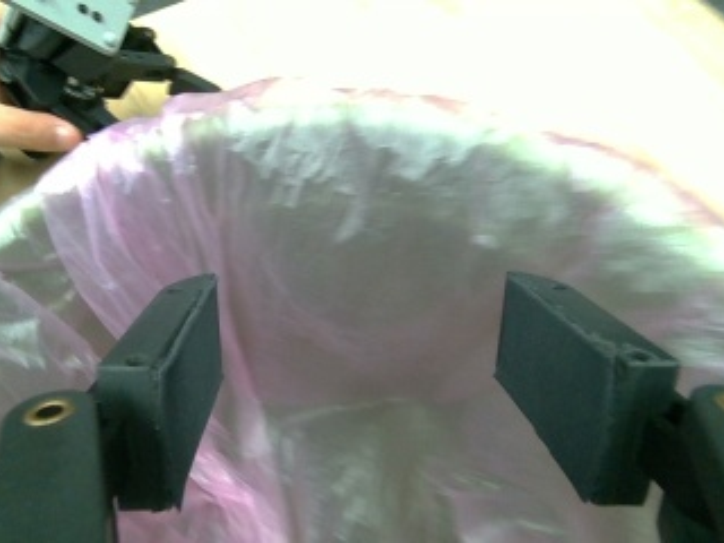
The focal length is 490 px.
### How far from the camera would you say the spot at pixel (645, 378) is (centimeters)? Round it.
About 7 centimeters

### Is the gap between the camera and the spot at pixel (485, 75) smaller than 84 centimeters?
Yes

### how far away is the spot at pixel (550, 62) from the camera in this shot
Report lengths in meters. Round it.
About 0.41 meters

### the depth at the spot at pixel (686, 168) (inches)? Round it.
About 14 inches

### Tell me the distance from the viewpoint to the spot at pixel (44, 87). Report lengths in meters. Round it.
About 0.27 meters

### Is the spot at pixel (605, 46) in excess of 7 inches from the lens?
Yes

